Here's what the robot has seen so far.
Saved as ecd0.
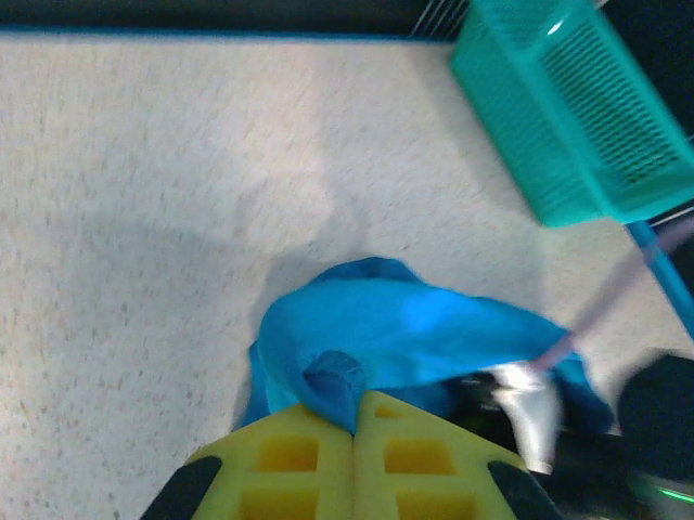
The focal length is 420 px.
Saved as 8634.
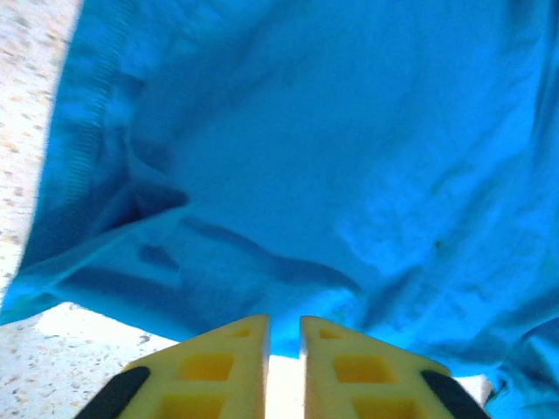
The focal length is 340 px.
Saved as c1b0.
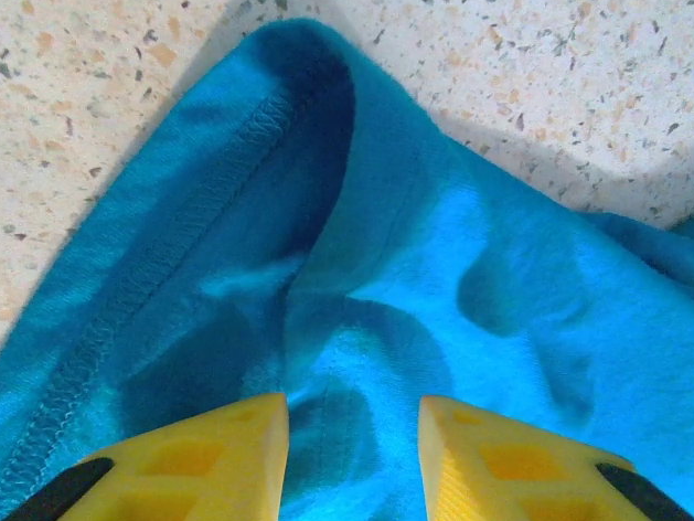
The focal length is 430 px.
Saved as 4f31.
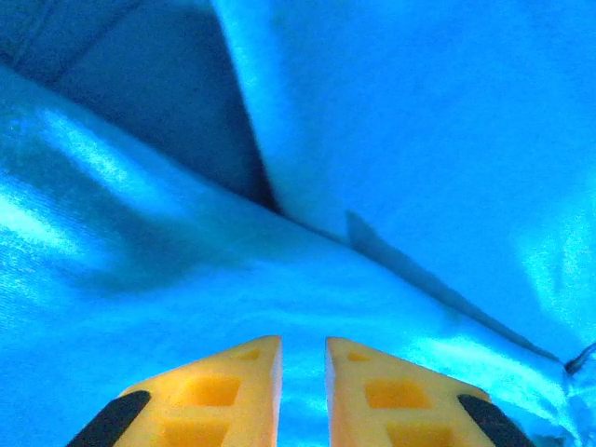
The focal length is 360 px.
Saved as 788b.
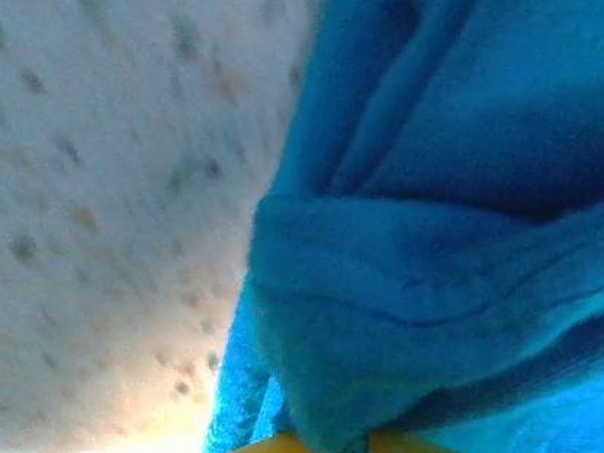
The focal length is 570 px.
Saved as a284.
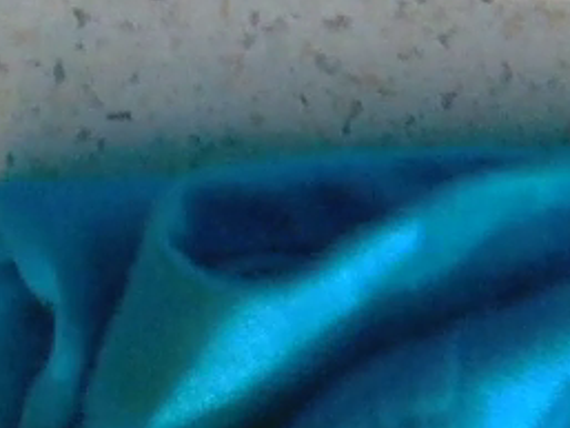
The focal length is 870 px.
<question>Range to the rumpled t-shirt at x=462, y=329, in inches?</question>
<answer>4 inches</answer>
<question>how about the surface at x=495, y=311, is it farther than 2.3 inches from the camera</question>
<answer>Yes</answer>
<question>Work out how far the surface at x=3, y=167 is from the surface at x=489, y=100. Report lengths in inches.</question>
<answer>3 inches</answer>
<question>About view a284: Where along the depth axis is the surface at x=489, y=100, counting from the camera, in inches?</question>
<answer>5 inches</answer>
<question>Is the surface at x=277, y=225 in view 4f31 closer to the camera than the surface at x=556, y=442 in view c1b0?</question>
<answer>No</answer>
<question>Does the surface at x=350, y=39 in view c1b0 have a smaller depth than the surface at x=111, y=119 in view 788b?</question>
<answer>No</answer>
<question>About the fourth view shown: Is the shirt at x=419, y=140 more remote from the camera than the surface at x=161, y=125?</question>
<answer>Yes</answer>
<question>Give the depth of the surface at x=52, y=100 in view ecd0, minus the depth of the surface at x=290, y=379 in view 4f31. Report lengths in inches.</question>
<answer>9 inches</answer>
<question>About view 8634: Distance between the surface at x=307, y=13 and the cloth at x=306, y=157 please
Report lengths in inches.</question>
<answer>3 inches</answer>
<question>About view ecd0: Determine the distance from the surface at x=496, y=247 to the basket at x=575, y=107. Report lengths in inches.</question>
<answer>13 inches</answer>
